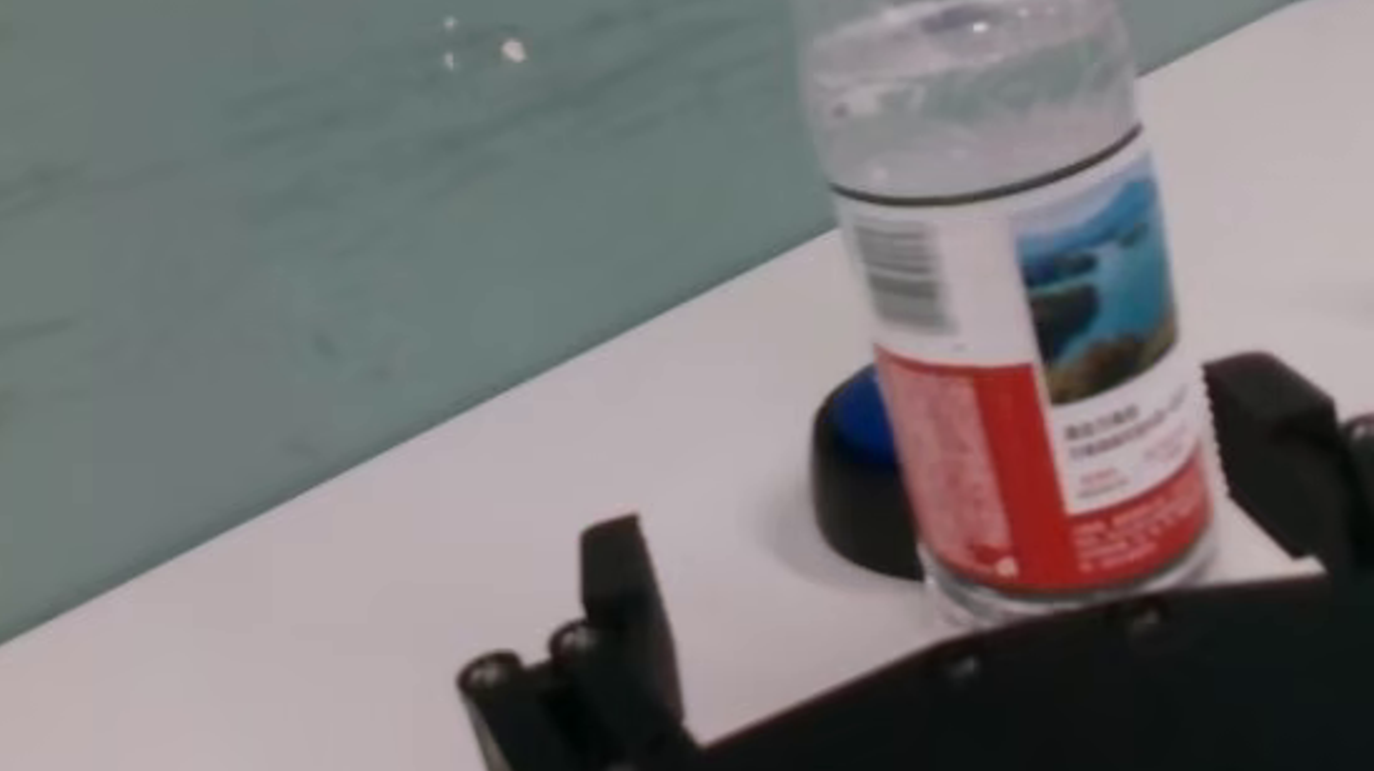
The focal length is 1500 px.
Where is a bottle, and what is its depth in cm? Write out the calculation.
Location: (959, 31)
Opposite edges: (821, 162), (1132, 84)
Apparent size = sqrt((1132 - 821)^2 + (162 - 84)^2) = 321 px
True size: about 6.0 cm
Distance = focal length * true size / apparent size = 1500 * 6.0 / 321 = 28.0 cm
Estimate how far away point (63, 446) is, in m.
0.50
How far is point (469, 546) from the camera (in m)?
0.47
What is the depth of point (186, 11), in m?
0.50
